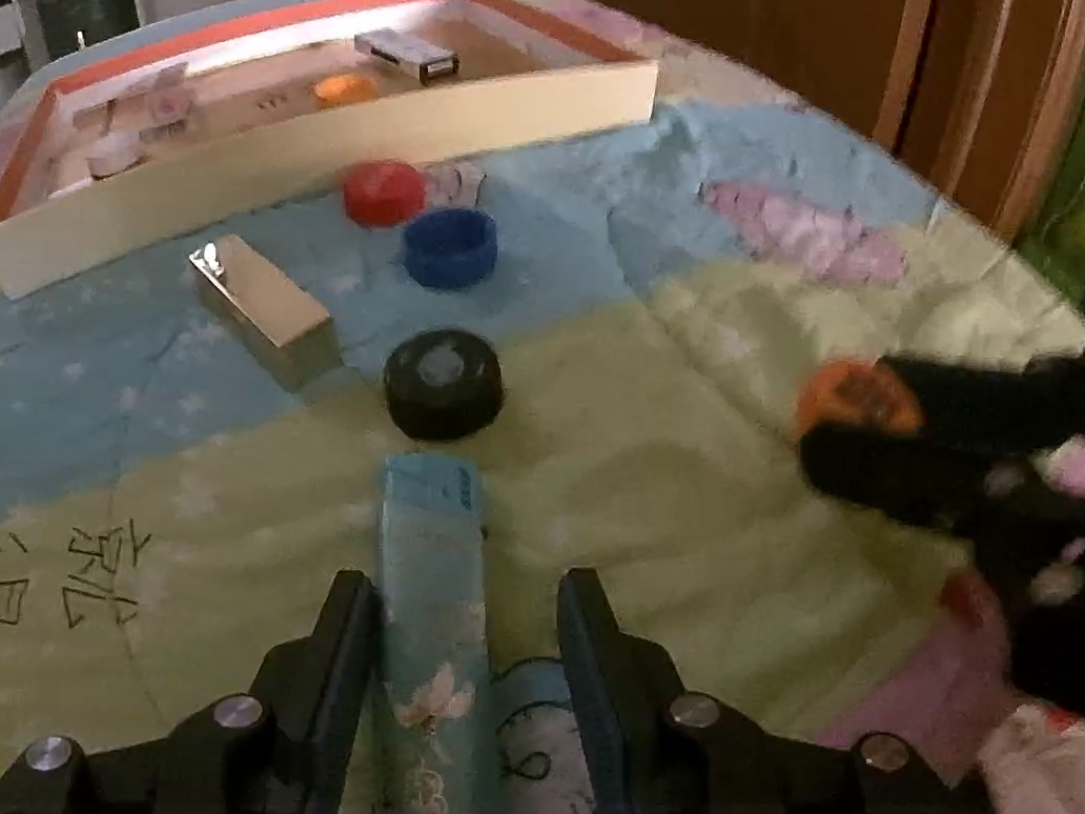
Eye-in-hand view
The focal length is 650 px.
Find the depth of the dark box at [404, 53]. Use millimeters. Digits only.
318

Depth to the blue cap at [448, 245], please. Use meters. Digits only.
0.205

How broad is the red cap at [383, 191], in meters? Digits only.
0.031

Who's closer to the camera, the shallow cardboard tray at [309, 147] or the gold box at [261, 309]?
gold box

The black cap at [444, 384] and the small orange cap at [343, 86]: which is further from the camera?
small orange cap

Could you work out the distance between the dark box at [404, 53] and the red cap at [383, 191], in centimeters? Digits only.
15.7

